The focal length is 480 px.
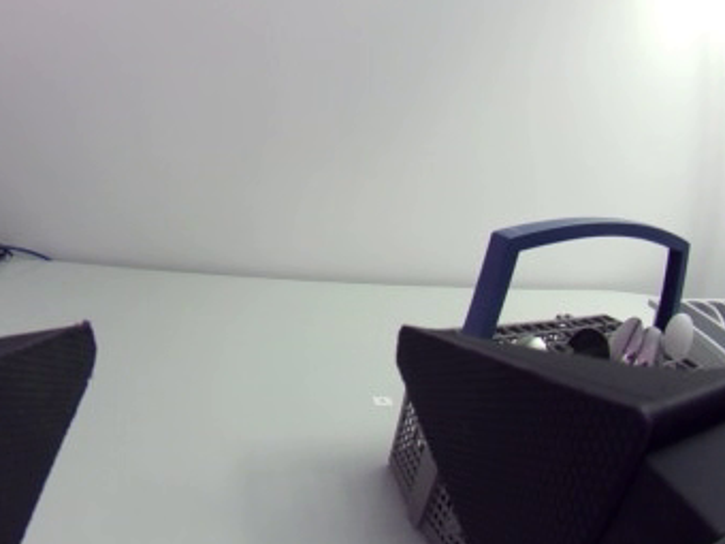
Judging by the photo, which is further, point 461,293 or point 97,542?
point 461,293

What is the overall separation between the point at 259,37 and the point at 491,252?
1.962 ft

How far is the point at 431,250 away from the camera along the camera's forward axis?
2.837 feet

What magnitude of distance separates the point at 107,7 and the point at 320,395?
0.666 m

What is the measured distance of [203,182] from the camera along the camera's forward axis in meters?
0.737

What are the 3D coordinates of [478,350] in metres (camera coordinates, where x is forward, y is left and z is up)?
(0.089, -0.022, -0.015)

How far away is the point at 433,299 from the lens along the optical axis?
2.600 ft

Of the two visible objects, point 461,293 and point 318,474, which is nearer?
point 318,474

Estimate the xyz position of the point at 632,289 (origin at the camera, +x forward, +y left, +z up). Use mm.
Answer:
(1019, -645, -56)

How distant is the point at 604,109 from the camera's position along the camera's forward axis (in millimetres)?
871

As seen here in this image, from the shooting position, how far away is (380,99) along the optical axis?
2.504 ft

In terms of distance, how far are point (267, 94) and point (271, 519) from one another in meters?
0.623

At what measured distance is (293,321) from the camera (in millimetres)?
636

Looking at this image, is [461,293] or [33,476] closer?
[33,476]

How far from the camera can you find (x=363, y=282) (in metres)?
0.855

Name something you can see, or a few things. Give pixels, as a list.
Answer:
- basket (423, 459)

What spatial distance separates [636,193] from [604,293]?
23.0cm

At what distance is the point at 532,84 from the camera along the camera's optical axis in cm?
81.9
